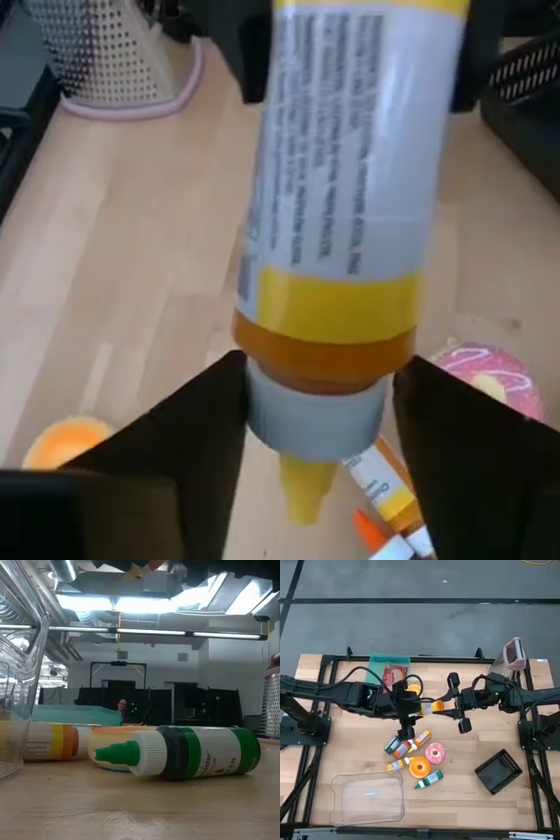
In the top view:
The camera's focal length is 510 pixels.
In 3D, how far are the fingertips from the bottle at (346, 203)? 1.7 inches
